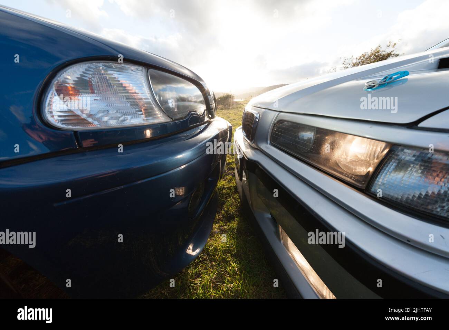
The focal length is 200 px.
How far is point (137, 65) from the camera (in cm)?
49.2
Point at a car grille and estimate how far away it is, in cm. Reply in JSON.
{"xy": [249, 124], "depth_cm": 87.4}
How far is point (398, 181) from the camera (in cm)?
37.0
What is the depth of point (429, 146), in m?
0.332
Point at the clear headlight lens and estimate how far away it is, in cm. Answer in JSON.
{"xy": [101, 97], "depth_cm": 44.3}
